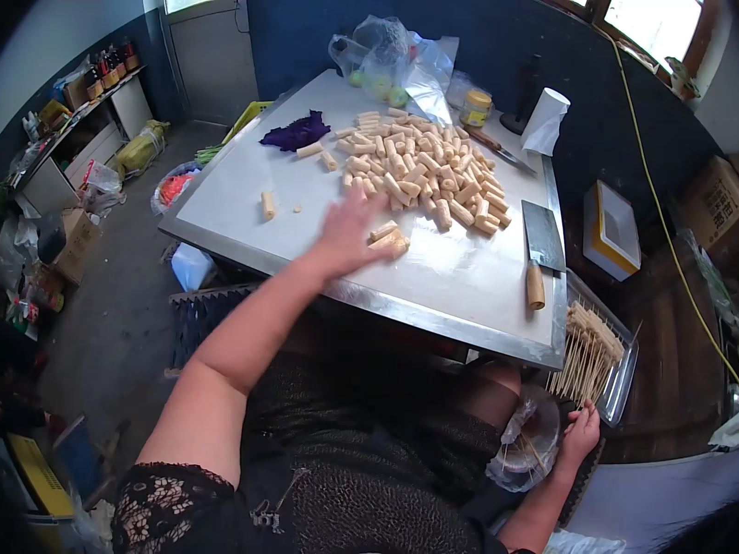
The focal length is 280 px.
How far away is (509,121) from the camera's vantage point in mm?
738

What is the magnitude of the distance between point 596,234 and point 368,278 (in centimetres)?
86.2

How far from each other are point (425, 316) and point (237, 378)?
0.293m

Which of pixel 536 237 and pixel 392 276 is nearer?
pixel 392 276

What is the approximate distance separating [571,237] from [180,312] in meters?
1.286

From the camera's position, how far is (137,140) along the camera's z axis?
1.104 m

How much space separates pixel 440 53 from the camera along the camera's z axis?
0.683m

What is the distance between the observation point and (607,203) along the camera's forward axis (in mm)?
862

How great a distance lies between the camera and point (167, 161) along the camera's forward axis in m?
1.325

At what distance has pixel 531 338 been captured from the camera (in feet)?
1.428

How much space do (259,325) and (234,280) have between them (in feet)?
1.617

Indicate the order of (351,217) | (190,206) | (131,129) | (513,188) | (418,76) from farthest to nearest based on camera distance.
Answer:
(131,129) > (418,76) > (513,188) > (190,206) > (351,217)

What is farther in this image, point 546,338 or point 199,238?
point 199,238

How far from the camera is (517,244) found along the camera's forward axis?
0.522 metres

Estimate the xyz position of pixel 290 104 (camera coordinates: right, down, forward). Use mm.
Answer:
(-242, -516, 715)

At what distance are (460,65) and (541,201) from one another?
0.533 m

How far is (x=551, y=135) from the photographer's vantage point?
22.21 inches

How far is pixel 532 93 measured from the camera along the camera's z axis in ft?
2.166

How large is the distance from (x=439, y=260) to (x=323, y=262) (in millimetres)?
216

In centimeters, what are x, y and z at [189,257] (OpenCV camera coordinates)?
(-54.7, -5.4, 73.7)

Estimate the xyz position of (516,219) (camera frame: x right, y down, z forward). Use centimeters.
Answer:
(32.3, -12.4, 55.5)

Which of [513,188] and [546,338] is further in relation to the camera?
[513,188]

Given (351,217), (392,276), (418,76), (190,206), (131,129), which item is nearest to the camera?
(351,217)
